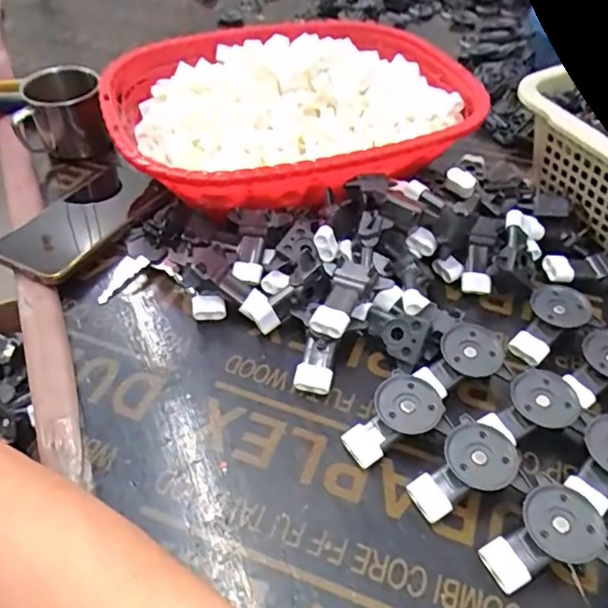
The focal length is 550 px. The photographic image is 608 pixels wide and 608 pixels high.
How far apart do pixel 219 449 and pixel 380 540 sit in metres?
0.12

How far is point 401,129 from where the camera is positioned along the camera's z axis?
1.749ft

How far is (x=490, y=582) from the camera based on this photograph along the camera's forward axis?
0.31m

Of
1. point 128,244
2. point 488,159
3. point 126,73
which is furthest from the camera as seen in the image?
point 488,159

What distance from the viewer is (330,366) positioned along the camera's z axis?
39.4cm

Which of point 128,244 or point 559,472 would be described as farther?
point 128,244

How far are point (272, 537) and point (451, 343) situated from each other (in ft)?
0.59

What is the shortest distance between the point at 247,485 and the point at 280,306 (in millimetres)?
136

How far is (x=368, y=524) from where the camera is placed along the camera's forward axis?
33.2 cm

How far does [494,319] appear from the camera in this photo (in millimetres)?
460

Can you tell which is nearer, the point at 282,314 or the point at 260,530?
the point at 260,530

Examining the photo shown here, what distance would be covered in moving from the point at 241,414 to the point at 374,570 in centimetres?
13.1

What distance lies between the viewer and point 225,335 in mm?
430

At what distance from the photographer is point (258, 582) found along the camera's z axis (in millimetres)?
309

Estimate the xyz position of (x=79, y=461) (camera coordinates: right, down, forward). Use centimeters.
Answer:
(-14.3, 10.1, 34.9)

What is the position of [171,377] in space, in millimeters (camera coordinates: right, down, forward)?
(-97, 53, 398)

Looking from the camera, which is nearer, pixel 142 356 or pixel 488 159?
pixel 142 356

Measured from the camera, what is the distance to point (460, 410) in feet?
1.20

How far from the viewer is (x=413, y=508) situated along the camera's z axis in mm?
339

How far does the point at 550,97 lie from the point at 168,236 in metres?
0.36

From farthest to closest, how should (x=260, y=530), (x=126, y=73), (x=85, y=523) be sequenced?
(x=126, y=73) → (x=260, y=530) → (x=85, y=523)

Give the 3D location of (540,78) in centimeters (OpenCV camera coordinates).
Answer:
(21.7, -20.6, 50.0)

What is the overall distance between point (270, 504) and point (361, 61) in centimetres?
44.6
